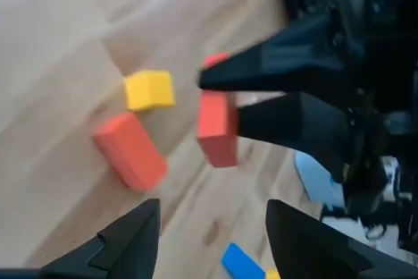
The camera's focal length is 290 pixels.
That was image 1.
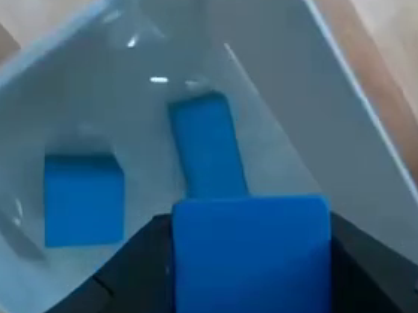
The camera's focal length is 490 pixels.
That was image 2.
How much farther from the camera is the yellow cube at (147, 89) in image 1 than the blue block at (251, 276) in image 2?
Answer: 0.156 meters.
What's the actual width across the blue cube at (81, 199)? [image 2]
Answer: Approximately 0.030 meters.
